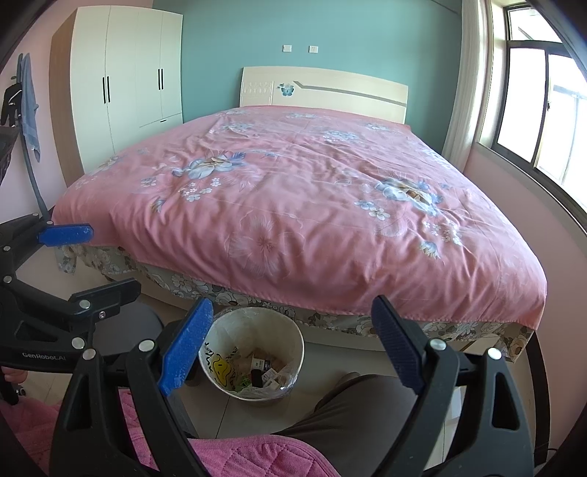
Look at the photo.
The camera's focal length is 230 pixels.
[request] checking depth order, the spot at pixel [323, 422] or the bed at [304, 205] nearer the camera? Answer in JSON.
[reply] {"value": "spot at pixel [323, 422]"}
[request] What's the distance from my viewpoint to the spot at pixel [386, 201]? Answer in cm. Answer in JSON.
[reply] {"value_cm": 50.2}
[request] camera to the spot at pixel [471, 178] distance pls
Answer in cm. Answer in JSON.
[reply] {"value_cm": 150.9}
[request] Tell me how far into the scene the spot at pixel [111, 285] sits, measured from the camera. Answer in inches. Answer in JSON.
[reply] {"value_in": 4.0}
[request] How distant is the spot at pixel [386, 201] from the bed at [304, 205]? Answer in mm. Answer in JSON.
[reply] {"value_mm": 204}
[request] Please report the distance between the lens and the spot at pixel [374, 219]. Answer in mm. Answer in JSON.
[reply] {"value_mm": 443}
